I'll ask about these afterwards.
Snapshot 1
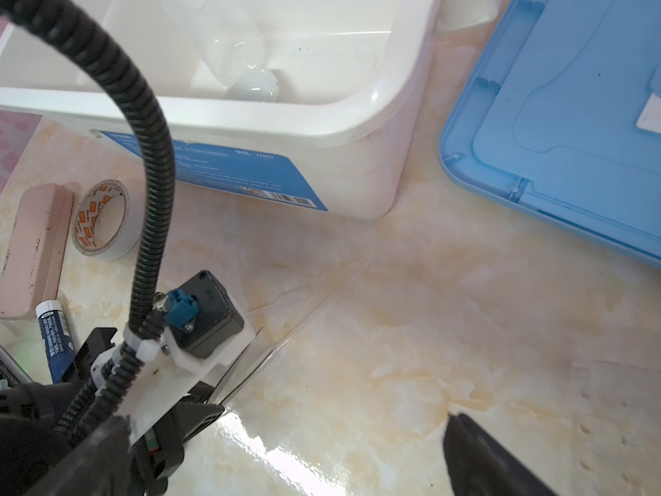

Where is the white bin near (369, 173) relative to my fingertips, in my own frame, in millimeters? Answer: 53mm right; 33mm up; 134mm forward.
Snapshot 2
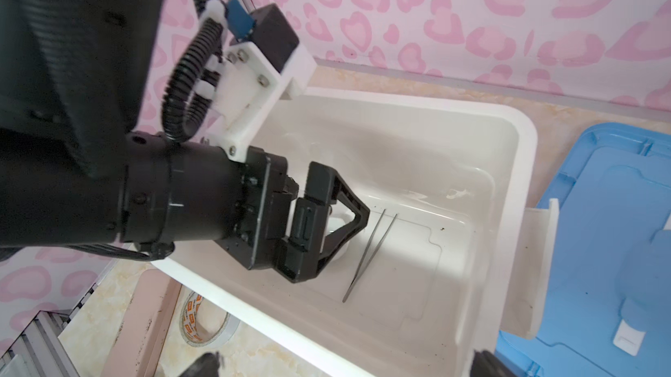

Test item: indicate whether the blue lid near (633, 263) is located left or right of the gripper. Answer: Right.
